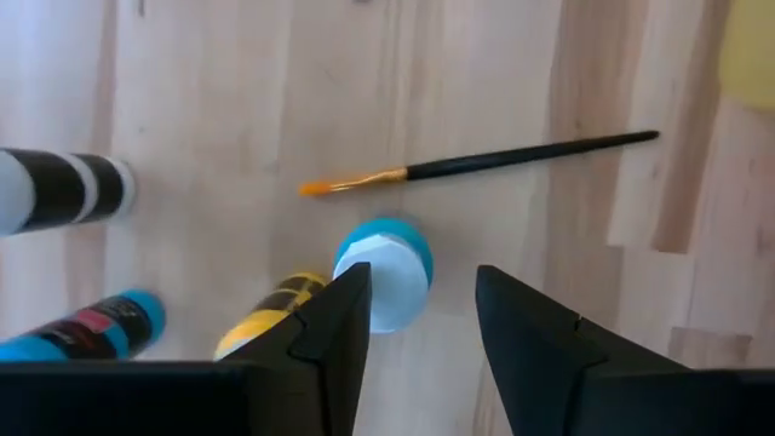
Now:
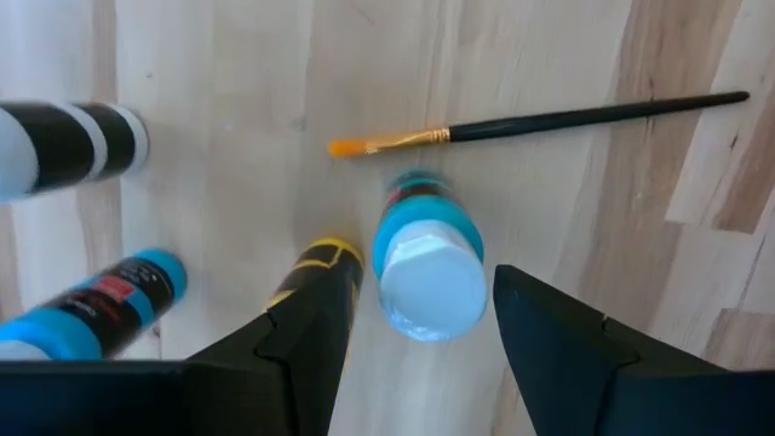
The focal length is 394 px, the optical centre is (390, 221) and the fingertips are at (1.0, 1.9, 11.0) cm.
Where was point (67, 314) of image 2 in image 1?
[46, 342]
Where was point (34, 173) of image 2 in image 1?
[28, 212]
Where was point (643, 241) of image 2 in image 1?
[590, 264]
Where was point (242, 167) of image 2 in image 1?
[221, 209]
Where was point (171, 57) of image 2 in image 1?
[161, 114]
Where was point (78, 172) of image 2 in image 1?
[68, 213]
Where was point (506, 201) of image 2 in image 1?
[463, 232]
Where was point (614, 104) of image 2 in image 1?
[549, 143]
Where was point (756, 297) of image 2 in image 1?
[701, 315]
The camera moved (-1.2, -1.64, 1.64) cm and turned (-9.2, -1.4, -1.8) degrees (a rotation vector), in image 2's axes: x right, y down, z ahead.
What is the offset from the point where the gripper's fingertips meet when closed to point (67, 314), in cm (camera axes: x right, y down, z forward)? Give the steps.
In image 1: (46, 342)
Lens distortion: small
Corrected for the turn = (46, 342) rotated by (9.2, 1.4, 1.8) degrees = (71, 264)
Shift in y = 264 - 314 = -50 px
Pixels from centre = 264 - 221 = 43 px
Depth = (focal length * move down - pixels from centre * move ahead) / shift = (394 * (-1.64) - 43 * 1.64) / (-50) = (-646.16 - 70.52) / (-50) = -716.68 / (-50) = 14.3 cm
Right of the camera: about -11.9 cm
Down from the camera: about 3.4 cm
From the fingertips = (right, down, depth) - fingertips = (-11.9, 3.4, 14.3) - (1.0, 1.9, 11.0) = (-12.9, 1.5, 3.3) cm
Is that point where the fingertips would close? no
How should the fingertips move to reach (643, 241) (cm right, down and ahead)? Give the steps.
In image 1: (590, 264)
Lens distortion: small
Corrected for the turn = (590, 264) rotated by (9.2, 1.4, 1.8) degrees = (601, 207)
Shift in x = 601 - 643 = -42 px
Pixels from centre = 601 - 390 = 211 px
Depth = (focal length * move right - pixels from centre * move ahead) / shift = (394 * (-1.2) - 211 * 1.64) / (-42) = (-472.8 - 346.04) / (-42) = -818.84 / (-42) = 19.5 cm
Right of the camera: about 12.7 cm
Down from the camera: about 1.0 cm
From the fingertips = (right, down, depth) - fingertips = (12.7, 1.0, 19.5) - (1.0, 1.9, 11.0) = (11.7, -0.9, 8.5) cm
Is that point where the fingertips would close? no
